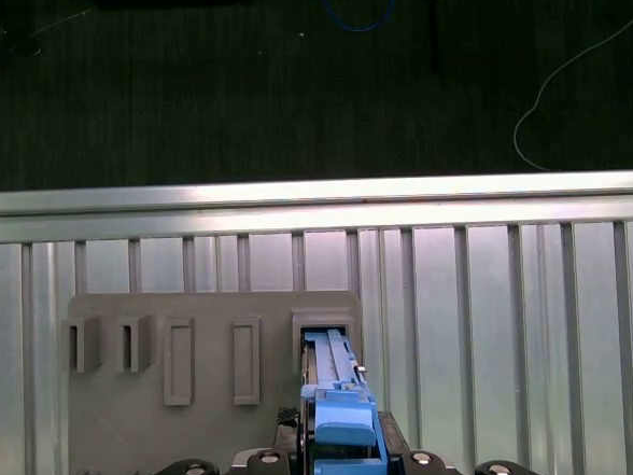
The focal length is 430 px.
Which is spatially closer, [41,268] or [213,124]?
[41,268]

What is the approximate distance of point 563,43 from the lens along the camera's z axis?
120.3 centimetres

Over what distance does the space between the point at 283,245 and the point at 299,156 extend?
2.843 ft

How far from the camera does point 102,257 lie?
1.003ft

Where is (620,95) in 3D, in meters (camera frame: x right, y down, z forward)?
(0.851, -0.398, 1.198)

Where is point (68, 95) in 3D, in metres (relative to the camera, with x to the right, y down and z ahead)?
(-0.671, -0.384, 1.134)

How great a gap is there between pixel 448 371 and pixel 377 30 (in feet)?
3.604

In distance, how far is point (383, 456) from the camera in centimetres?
11.4

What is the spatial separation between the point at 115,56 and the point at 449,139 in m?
0.935

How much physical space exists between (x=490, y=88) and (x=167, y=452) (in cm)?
120.5

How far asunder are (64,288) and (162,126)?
3.044ft

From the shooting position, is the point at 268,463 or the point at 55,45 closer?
the point at 268,463

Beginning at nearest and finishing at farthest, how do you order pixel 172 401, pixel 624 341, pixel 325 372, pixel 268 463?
pixel 268 463, pixel 325 372, pixel 172 401, pixel 624 341

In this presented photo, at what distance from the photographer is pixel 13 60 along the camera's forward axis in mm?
1134

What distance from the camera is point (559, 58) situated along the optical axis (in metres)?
1.200

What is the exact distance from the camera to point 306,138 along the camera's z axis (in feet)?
3.777

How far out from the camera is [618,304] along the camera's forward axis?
1.037 feet

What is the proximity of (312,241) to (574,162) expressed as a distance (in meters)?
1.147

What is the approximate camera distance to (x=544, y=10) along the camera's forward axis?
1208 mm

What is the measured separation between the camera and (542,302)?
315 millimetres

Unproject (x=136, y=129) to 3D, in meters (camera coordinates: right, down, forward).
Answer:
(-0.485, -0.289, 1.135)

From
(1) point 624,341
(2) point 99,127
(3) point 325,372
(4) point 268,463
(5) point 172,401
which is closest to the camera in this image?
(4) point 268,463

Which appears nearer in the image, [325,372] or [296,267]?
[325,372]
